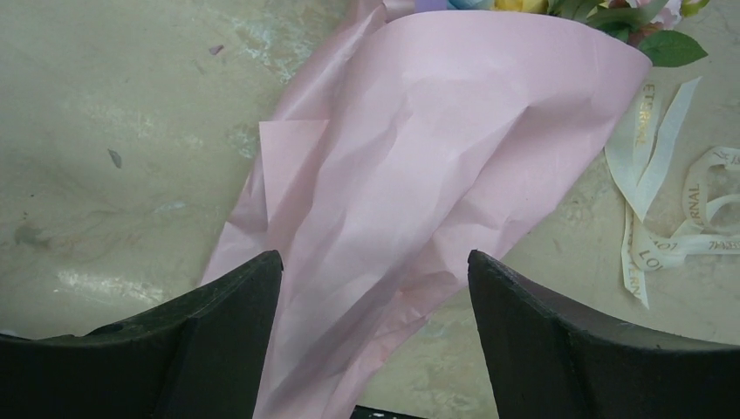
[INFO] depth to the spot at pixel (661,196): 397 mm
[INFO] est. distance the spot at pixel (407,225) to the spot at pixel (396,336): 125 mm
[INFO] the spot at pixel (380,319) z-depth: 199 mm
[INFO] the spot at pixel (396,336) depth estimate: 277 mm
[INFO] estimated 3D distance, the spot at pixel (380,319) to the spot at pixel (626,277): 319 mm
[INFO] farther target (the spot at pixel (44,123), the spot at pixel (407,225)): the spot at pixel (44,123)
[INFO] front-most of the spot at pixel (509,296), the spot at pixel (626,277): the spot at pixel (509,296)
